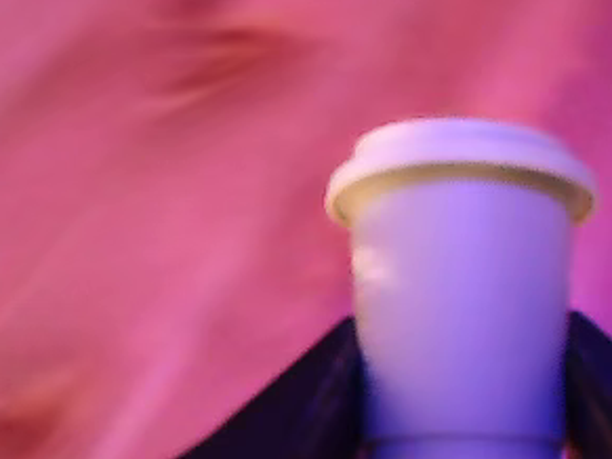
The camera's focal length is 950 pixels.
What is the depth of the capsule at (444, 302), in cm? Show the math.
True size ≈ 2.8 cm
Endpoints: (354, 302), (568, 302)
Apparent size = 568 - 354 = 214 px
Distance = focal length × true size / apparent size = 950 × 2.8 / 214 = 12.4 cm
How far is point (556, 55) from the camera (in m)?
0.31
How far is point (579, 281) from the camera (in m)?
0.26
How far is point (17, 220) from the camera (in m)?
0.29
